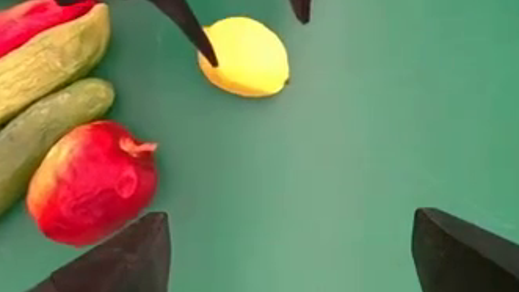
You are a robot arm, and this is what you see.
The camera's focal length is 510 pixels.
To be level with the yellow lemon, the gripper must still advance 0.267m.
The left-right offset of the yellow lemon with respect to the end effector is 0.001m to the left.
